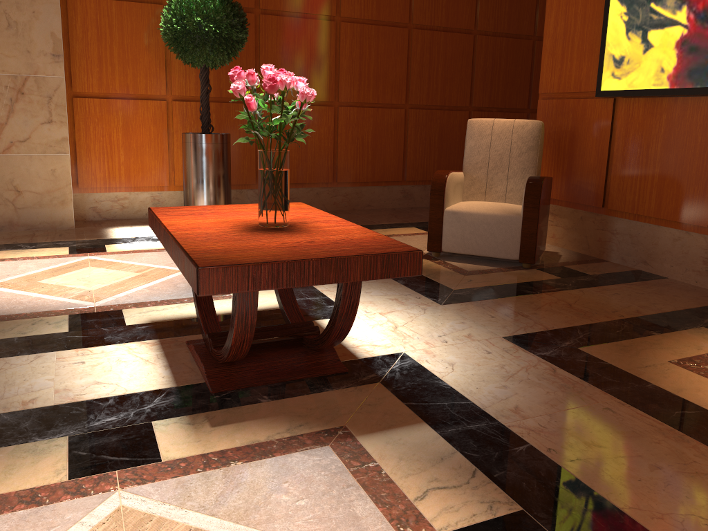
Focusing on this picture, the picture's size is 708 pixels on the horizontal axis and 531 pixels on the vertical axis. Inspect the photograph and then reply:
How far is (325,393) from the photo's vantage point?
2.15 metres

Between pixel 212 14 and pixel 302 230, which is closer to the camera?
pixel 302 230

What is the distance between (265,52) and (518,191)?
9.07 feet

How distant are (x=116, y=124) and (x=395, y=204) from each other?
288cm

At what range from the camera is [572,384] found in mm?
2279

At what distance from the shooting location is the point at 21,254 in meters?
4.07

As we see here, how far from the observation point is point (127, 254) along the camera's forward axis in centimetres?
415

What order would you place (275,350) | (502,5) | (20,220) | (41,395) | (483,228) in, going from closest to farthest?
(41,395) → (275,350) → (483,228) → (20,220) → (502,5)

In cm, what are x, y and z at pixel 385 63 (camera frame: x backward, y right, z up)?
(-619, 32, 180)

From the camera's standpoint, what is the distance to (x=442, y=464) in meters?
1.72

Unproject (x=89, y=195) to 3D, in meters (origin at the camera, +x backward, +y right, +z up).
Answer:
(-5.32, -2.30, 0.40)

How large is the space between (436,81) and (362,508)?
5547 mm

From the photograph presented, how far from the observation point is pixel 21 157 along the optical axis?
186 inches

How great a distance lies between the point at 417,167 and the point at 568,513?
17.3 feet

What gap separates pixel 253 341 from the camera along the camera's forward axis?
236cm

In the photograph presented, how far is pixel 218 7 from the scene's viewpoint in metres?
4.63

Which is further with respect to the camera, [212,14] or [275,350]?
[212,14]

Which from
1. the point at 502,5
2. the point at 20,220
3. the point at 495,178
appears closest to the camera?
the point at 495,178

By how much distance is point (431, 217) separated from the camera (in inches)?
166

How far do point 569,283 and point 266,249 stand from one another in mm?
2389

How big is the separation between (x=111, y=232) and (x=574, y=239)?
3591mm

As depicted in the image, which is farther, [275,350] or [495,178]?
[495,178]

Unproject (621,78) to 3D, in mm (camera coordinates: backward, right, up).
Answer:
(-4013, 1755, 1065)
